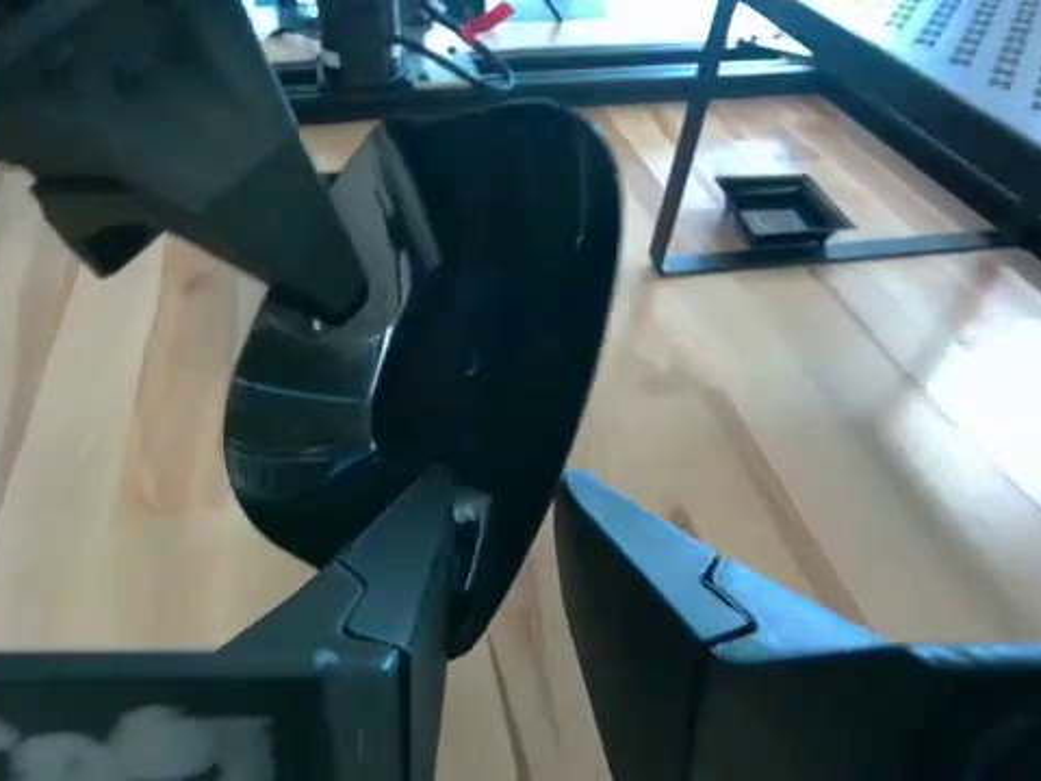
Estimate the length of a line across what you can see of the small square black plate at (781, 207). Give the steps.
Physical span ≈ 6.2 cm
Edges: (728, 212), (839, 208)
Span in pixels = √((839 − 728)² + (212 − 208)²) = 111 px
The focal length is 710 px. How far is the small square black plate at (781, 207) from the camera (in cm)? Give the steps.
Depth = focal length × physical span / span in pixels = 710 × 6.2 / 111 = 39.7 cm
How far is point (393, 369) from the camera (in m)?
0.14
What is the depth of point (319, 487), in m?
0.14
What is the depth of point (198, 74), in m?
0.14
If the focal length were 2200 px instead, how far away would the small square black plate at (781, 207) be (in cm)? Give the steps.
Depth = focal length × physical span / span in pixels = 2200 × 6.2 / 111 = 122.9 cm
